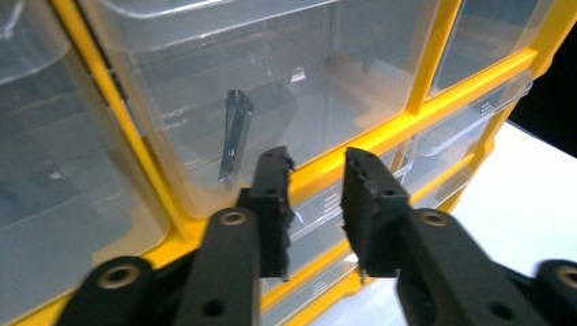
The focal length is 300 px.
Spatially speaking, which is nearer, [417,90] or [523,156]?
[417,90]

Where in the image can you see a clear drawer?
[272,87]

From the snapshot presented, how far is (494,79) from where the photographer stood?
0.591 ft

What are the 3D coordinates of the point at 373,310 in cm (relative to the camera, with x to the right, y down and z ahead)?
(8.2, 14.3, 28.5)

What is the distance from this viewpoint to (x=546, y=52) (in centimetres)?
19.5

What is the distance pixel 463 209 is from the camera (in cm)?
36.1

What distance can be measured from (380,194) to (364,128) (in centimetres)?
6.8

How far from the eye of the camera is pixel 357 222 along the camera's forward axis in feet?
0.288

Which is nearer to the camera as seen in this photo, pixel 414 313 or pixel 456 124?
pixel 414 313

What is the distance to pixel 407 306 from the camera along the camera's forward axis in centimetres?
6.9

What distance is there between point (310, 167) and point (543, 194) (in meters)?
0.413

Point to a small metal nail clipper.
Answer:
[234,136]

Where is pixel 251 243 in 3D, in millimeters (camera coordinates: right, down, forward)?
(-8, 18, 64)

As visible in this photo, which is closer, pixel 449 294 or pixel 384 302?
pixel 449 294

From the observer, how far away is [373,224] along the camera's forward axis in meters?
0.077

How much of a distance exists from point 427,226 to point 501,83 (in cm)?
17.1

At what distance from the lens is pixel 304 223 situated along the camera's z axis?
125 mm

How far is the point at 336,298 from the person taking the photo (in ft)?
0.892

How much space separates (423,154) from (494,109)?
6.7 cm
